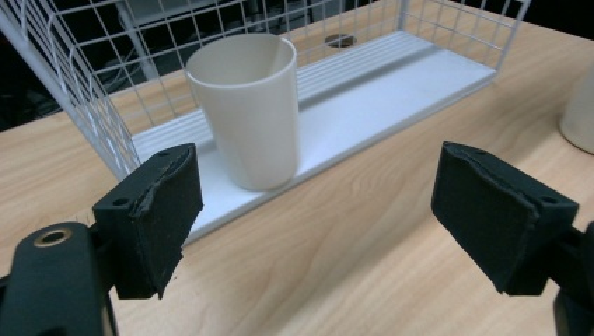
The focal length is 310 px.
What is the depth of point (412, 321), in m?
0.192
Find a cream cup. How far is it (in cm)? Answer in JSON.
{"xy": [250, 111], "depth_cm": 19.2}
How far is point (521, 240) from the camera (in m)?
0.067
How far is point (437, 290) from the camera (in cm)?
20.4
